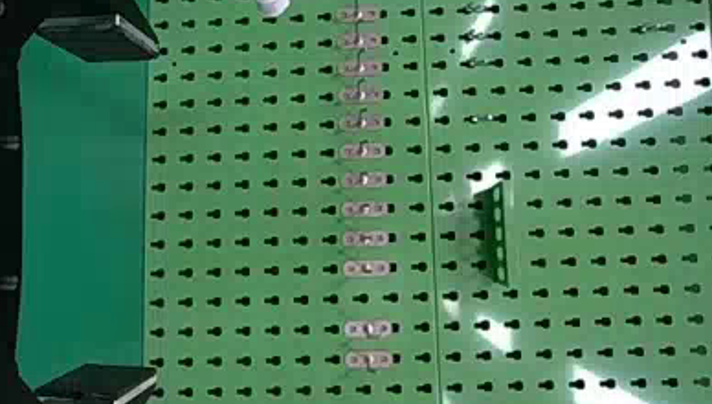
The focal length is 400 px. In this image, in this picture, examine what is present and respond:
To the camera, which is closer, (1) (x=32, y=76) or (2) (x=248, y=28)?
(1) (x=32, y=76)

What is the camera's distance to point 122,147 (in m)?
0.639

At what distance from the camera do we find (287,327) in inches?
26.02

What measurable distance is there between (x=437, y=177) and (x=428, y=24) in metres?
0.272

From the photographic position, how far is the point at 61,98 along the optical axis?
522 mm

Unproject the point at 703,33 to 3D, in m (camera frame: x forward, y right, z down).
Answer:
(0.693, 0.604, -0.292)

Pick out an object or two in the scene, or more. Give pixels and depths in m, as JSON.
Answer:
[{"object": "green bracket", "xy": [498, 232], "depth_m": 0.629}]

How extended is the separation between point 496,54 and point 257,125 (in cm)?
43.8

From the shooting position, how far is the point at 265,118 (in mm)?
703

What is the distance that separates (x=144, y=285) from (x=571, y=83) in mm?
820

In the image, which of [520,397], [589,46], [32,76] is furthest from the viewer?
[589,46]

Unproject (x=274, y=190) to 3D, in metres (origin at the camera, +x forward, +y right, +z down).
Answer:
(0.687, -0.141, -0.020)

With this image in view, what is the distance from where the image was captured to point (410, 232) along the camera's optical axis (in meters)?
0.672

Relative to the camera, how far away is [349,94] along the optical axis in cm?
70.1

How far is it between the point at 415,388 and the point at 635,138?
1.855 feet

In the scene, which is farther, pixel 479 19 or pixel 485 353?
pixel 479 19

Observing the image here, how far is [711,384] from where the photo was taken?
63.1 centimetres

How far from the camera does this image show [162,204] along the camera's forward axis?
2.268 feet
